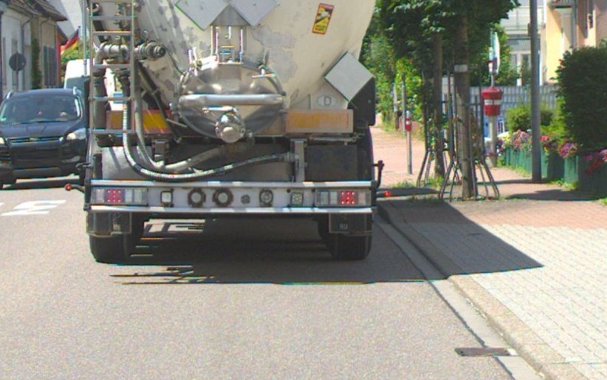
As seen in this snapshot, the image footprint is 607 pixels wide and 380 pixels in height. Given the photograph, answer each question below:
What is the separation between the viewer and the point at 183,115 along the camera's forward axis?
803 inches

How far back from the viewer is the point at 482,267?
21.6 meters

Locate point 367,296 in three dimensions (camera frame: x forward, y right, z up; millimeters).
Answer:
(19198, 480, -792)

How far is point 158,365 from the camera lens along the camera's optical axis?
1444 centimetres

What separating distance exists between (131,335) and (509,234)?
9894 millimetres

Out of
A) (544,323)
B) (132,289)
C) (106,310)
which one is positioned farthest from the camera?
(132,289)

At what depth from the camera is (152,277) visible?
20.9 metres

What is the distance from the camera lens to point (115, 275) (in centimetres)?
2108

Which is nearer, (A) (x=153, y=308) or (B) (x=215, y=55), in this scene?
(A) (x=153, y=308)

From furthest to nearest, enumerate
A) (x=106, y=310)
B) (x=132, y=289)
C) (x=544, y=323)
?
1. (x=132, y=289)
2. (x=106, y=310)
3. (x=544, y=323)

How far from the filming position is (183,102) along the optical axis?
20470 mm

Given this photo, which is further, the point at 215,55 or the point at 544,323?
the point at 215,55

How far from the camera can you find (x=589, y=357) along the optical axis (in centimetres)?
1451

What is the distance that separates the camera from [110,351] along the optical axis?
50.2ft

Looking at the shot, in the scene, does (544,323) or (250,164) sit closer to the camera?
(544,323)

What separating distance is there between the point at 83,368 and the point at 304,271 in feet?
24.3

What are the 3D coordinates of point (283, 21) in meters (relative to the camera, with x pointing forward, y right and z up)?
(19.83, -0.16, 1.31)

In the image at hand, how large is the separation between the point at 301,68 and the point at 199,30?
86cm

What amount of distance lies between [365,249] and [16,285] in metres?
3.47

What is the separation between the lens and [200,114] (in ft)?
66.3

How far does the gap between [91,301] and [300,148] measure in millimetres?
2720

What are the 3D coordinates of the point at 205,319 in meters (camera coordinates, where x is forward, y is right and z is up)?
(17.27, -0.66, -0.87)

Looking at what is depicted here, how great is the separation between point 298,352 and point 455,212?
575 inches
